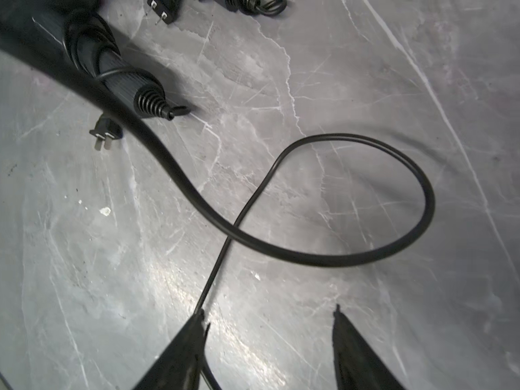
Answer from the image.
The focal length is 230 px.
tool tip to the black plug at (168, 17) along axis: 254 mm
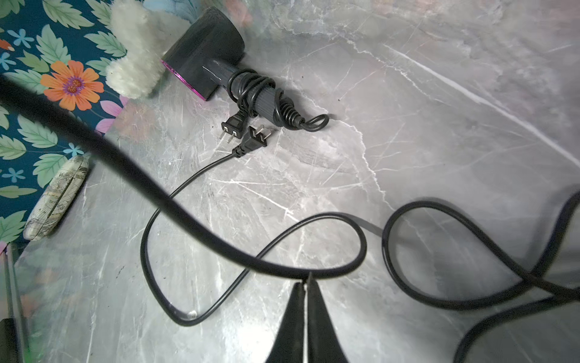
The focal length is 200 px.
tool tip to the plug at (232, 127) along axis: 200 mm
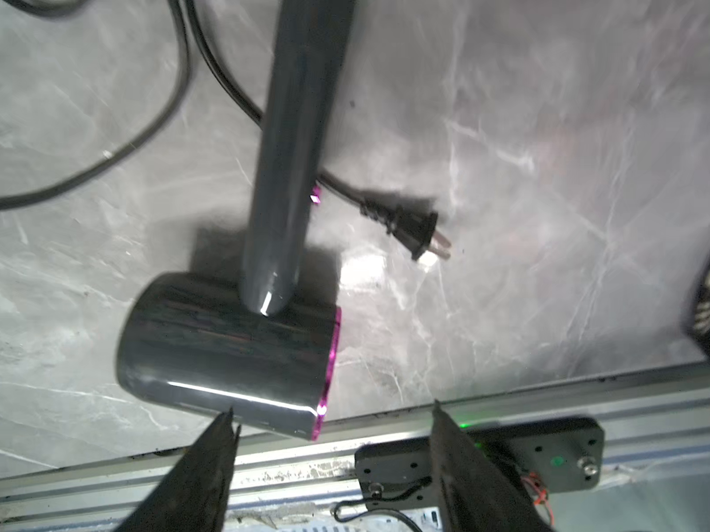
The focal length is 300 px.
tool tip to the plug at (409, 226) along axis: 107 mm
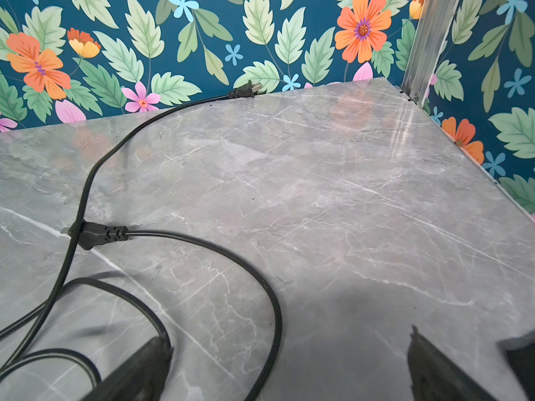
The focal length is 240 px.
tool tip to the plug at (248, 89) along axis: 378 mm
